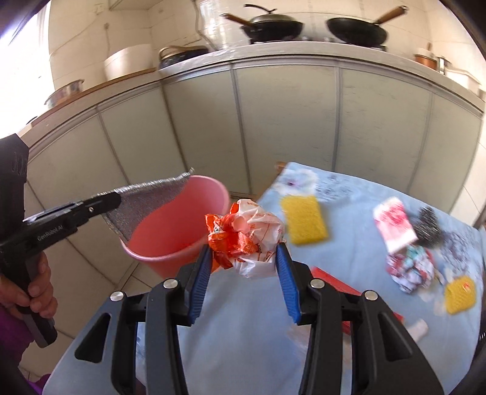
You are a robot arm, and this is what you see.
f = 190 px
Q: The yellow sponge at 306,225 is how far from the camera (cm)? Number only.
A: 25.4
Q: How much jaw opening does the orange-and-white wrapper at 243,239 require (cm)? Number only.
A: 4.9
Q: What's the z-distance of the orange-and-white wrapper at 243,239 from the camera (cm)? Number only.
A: 11.7
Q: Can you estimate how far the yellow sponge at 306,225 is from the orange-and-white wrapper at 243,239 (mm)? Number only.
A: 164
